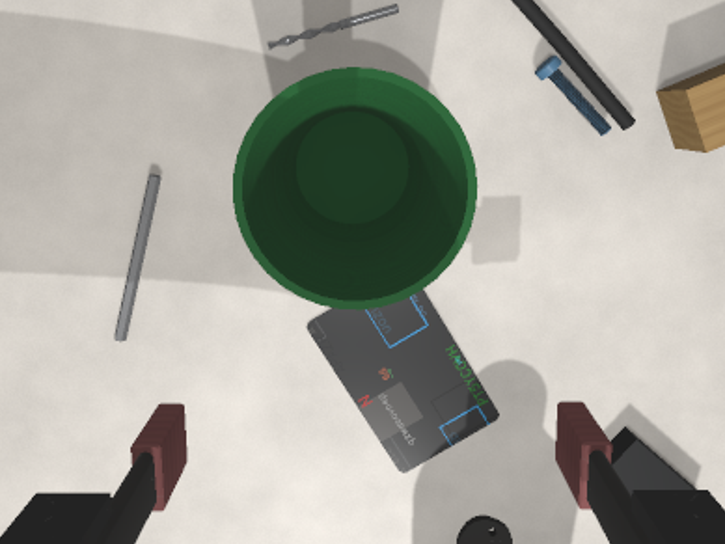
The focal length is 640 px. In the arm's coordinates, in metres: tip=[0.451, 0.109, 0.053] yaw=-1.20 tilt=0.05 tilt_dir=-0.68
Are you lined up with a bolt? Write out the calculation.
Bolt: pixel (573, 94)
Spot straight below the gripper: (358, 278)
Gap right in the image: about 0.091 m
Gap up in the image: about 0.080 m
Image right, in the arm's axes = (cos(yaw), sin(yaw)) = (cos(-1.20), sin(-1.20)) = (0.362, -0.932)
Image up, in the arm's axes = (-sin(yaw), cos(yaw)) = (0.932, 0.362)
Move = gap right * image right + gap up * image up = 0.091 * (0.362, -0.932) + 0.080 * (0.932, 0.362) = (0.108, -0.056) m
Target = tip + move = (0.451, 0.109) + (0.108, -0.056) = (0.559, 0.053) m
Distance to move = sqrt(0.108^2 + (-0.056)^2) = 0.122 m
Lined up (within 0.02 m)? 0.122 >= 0.02, so no
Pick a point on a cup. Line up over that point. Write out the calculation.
Cup: pixel (355, 189)
Spot straight below the gripper: (358, 278)
Gap right in the image: about -0.001 m
Gap up in the image: about 0.041 m
Image right, in the arm's axes = (cos(yaw), sin(yaw)) = (cos(-1.20), sin(-1.20)) = (0.362, -0.932)
Image up, in the arm's axes = (-sin(yaw), cos(yaw)) = (0.932, 0.362)
Move = gap right * image right + gap up * image up = -0.001 * (0.362, -0.932) + 0.041 * (0.932, 0.362) = (0.038, 0.016) m
Target = tip + move = (0.451, 0.109) + (0.038, 0.016) = (0.489, 0.125) m
Distance to move = sqrt(0.038^2 + 0.016^2) = 0.041 m
Lined up already (within 0.02 m)? 0.041 >= 0.02, so no
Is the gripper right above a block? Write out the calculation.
Block: pixel (643, 466)
Spot straight below the gripper: (358, 278)
Gap right in the image: about 0.128 m
Gap up in the image: about -0.086 m
Image right, in the arm's axes = (cos(yaw), sin(yaw)) = (cos(-1.20), sin(-1.20)) = (0.362, -0.932)
Image up, in the arm's axes = (-sin(yaw), cos(yaw)) = (0.932, 0.362)
Move = gap right * image right + gap up * image up = 0.128 * (0.362, -0.932) + (-0.086) * (0.932, 0.362) = (-0.034, -0.150) m
Target = tip + move = (0.451, 0.109) + (-0.034, -0.150) = (0.417, -0.041) m
Distance to move = sqrt((-0.034)^2 + (-0.150)^2) = 0.154 m
Lined up (within 0.02 m)? 0.154 >= 0.02, so no
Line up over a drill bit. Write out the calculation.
Drill bit: pixel (338, 25)
Spot straight below the gripper: (358, 278)
Gap right in the image: about -0.007 m
Gap up in the image: about 0.110 m
Image right, in the arm's axes = (cos(yaw), sin(yaw)) = (cos(-1.20), sin(-1.20)) = (0.362, -0.932)
Image up, in the arm's axes = (-sin(yaw), cos(yaw)) = (0.932, 0.362)
Move = gap right * image right + gap up * image up = -0.007 * (0.362, -0.932) + 0.110 * (0.932, 0.362) = (0.100, 0.046) m
Target = tip + move = (0.451, 0.109) + (0.100, 0.046) = (0.551, 0.155) m
Distance to move = sqrt(0.100^2 + 0.046^2) = 0.110 m
Lined up already (within 0.02 m)? 0.110 >= 0.02, so no
